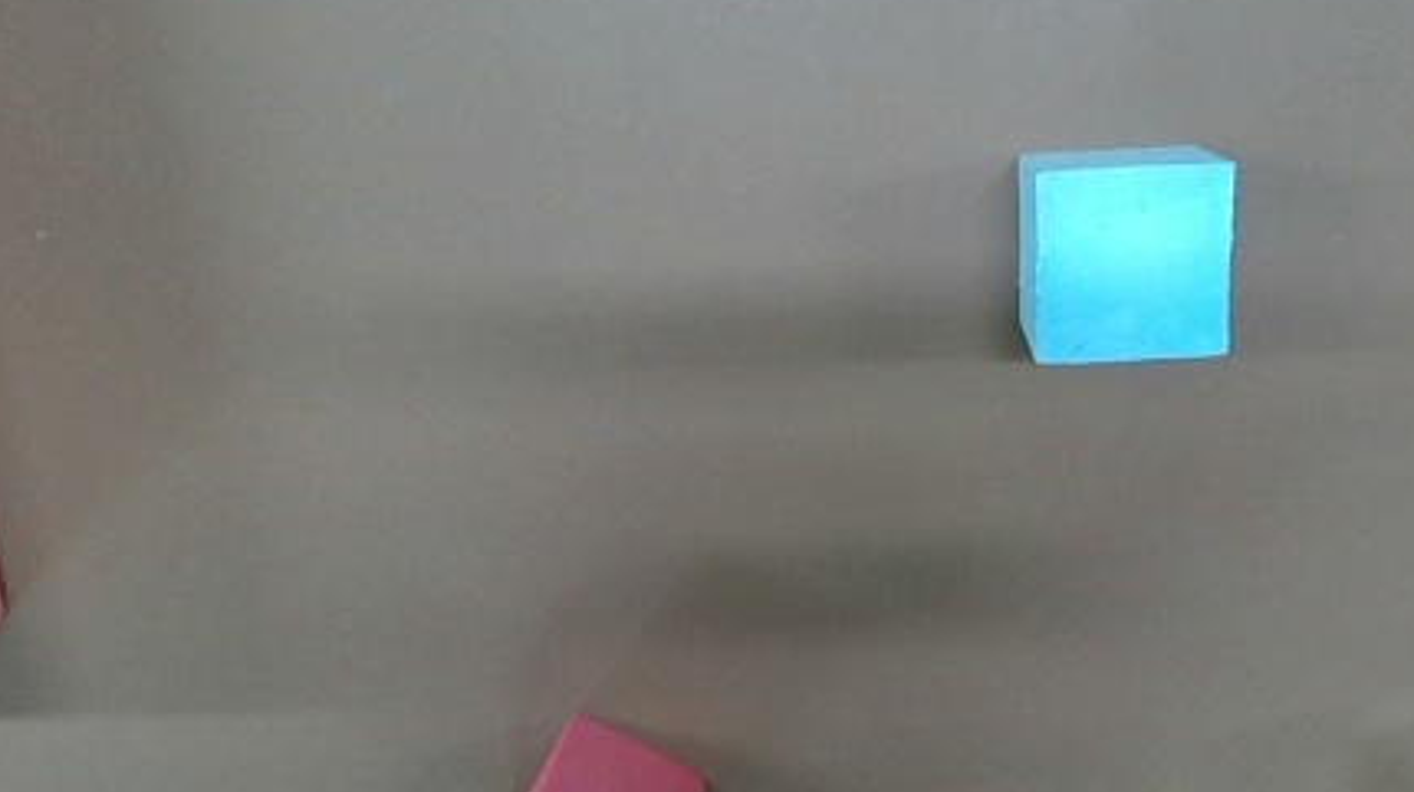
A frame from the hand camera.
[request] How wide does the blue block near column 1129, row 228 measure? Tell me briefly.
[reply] roughly 6.4 cm
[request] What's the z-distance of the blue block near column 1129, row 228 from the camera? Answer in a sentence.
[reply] It's roughly 38.6 cm from the lens.
